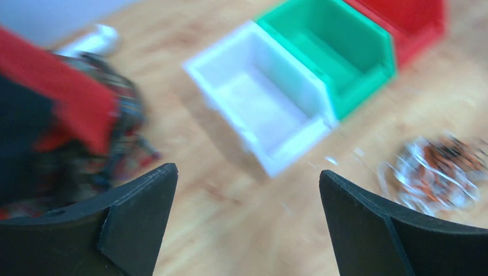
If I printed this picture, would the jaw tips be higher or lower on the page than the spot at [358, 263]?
In the picture, the jaw tips appear higher than the spot at [358, 263].
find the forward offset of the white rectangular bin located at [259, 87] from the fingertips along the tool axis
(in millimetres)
Projected onto the approach axis, the distance from the fingertips to the white rectangular bin located at [259, 87] comes to 238 millimeters.
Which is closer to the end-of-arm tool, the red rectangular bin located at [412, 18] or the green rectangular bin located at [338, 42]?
Comparing distances from the fingertips to the red rectangular bin located at [412, 18] and to the green rectangular bin located at [338, 42], the shorter one belongs to the green rectangular bin.
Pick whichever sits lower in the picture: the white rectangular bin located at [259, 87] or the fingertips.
In the picture, the fingertips appear lower than the white rectangular bin located at [259, 87].
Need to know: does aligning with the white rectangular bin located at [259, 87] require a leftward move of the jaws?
No.
